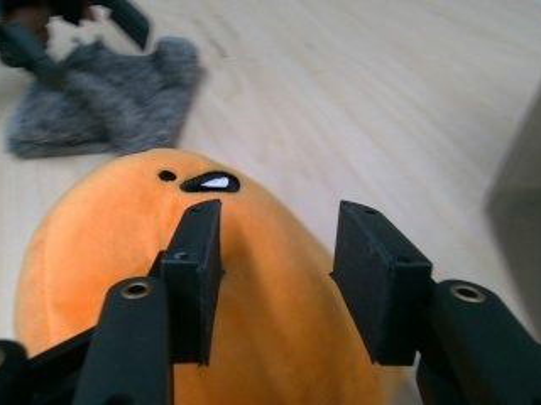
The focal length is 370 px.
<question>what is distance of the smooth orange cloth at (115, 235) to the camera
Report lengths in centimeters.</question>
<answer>9.7 cm</answer>
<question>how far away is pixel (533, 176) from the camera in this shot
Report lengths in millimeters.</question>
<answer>213 mm</answer>
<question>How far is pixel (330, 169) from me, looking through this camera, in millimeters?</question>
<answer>266 mm</answer>
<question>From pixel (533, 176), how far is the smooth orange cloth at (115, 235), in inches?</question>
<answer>8.7 in</answer>
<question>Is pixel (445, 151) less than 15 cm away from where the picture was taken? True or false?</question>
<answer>false</answer>
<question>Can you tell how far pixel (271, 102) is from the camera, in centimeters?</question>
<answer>31.6 cm</answer>
